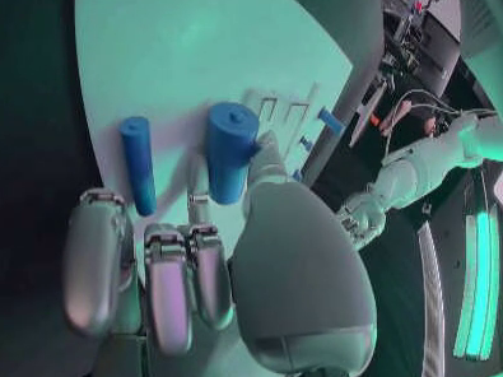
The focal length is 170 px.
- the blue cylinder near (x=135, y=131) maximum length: 4.9 centimeters
